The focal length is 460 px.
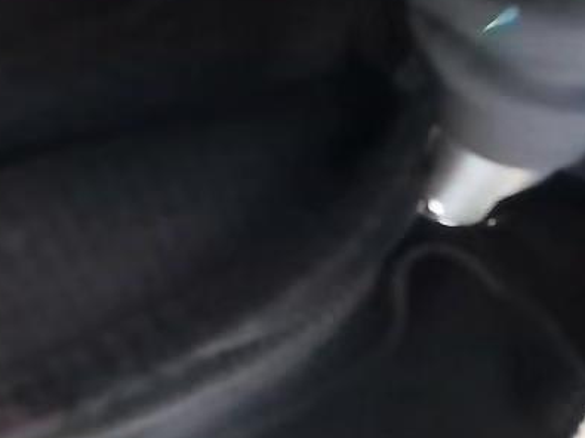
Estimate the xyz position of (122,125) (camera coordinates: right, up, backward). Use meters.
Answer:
(-0.025, 0.014, -0.068)

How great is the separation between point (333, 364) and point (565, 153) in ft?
0.334

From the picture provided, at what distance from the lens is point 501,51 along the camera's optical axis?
0.059 metres

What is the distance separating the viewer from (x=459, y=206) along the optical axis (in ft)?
0.287

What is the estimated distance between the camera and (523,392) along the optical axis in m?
0.154

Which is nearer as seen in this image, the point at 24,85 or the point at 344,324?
the point at 24,85

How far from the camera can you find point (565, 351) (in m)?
0.138

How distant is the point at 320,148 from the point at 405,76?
2.0 cm

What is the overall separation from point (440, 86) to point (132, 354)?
2.30 inches

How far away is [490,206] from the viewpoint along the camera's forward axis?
3.63 inches

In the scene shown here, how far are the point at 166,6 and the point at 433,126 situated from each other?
4.9 cm

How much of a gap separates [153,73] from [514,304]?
0.134 meters

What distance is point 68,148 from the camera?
6.4cm

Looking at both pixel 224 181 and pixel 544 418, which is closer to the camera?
pixel 224 181

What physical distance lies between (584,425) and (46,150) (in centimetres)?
16.4

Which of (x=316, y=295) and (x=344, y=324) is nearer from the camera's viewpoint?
(x=316, y=295)

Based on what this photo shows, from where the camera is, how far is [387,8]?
76mm

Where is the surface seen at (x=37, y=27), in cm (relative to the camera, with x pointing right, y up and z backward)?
(-4.4, 3.3, -7.9)

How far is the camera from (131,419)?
0.233ft

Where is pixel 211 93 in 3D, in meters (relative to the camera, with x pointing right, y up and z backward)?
(-0.013, 0.021, -0.076)

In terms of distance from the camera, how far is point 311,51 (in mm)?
76
